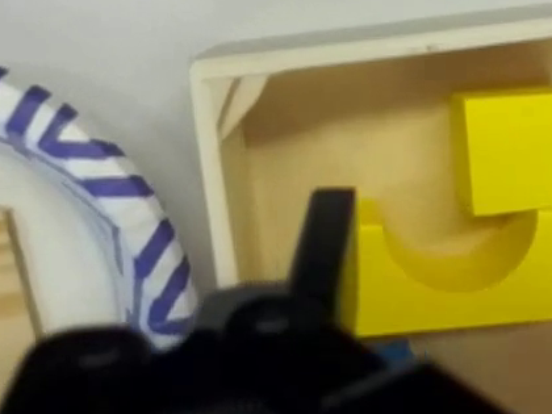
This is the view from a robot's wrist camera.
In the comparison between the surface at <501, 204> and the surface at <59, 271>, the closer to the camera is the surface at <501, 204>.
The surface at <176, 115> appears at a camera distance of 0.27 m.
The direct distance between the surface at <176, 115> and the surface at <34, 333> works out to 0.07 m.
